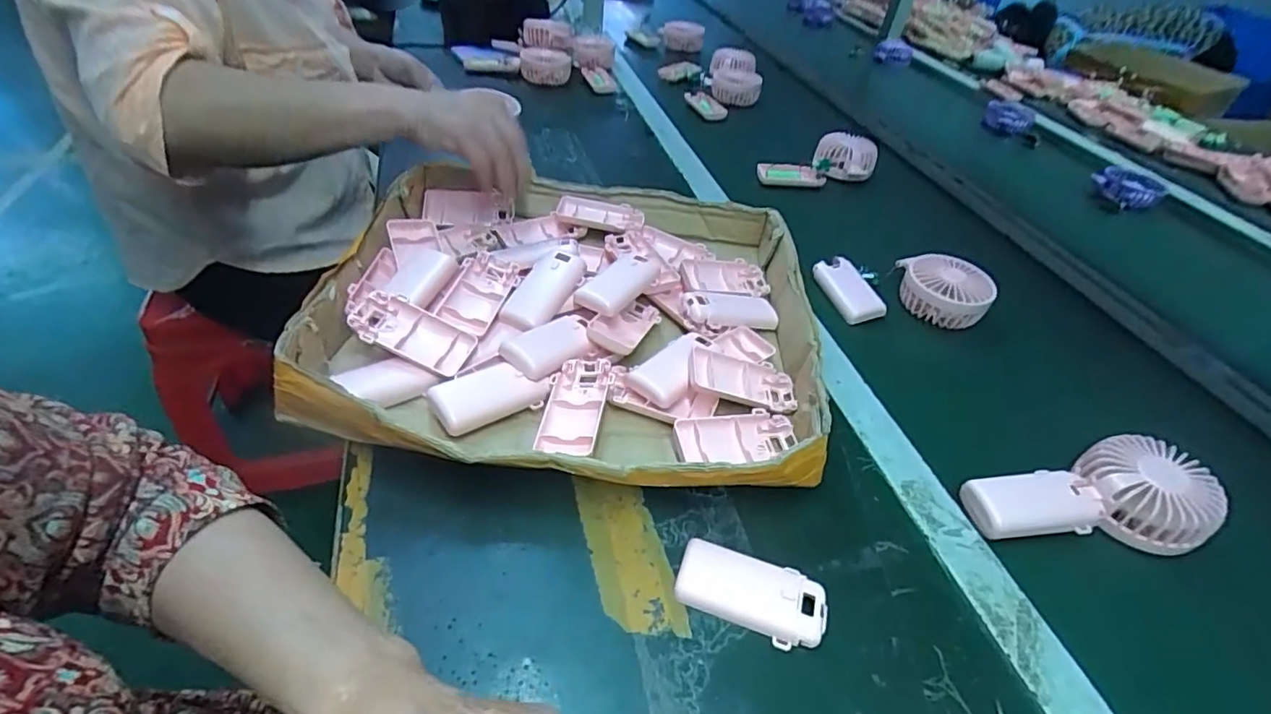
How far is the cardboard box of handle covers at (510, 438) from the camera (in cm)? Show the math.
Opposite edges: (280, 336), (830, 409)
Physical size ≈ 50.1 cm
Size in the image = √((830 - 280)² + (409 - 336)²) = 555 px
Focal length ≈ 570 px
Depth = focal length × physical size / size in the image = 570 × 50.1 / 555 = 51.5 cm
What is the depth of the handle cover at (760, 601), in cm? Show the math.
Opposite edges: (678, 573), (827, 623)
Physical size ≈ 10.0 cm
Size in the image = √((827 - 678)² + (623 - 573)²) = 157 px
Depth = focal length × physical size / size in the image = 570 × 10.0 / 157 = 36.3 cm
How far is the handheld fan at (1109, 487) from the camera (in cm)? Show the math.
Opposite edges: (961, 485), (1228, 509)
Physical size ≈ 19.7 cm
Size in the image = √((1228 - 961)² + (509 - 485)²) = 268 px
Depth = focal length × physical size / size in the image = 570 × 19.7 / 268 = 41.9 cm
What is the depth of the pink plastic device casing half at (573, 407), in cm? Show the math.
Opposite edges: (587, 360), (561, 454)
Physical size ≈ 7.5 cm
Size in the image = √((587 - 561)² + (454 - 360)²) = 98 px
Depth = focal length × physical size / size in the image = 570 × 7.5 / 98 = 43.6 cm
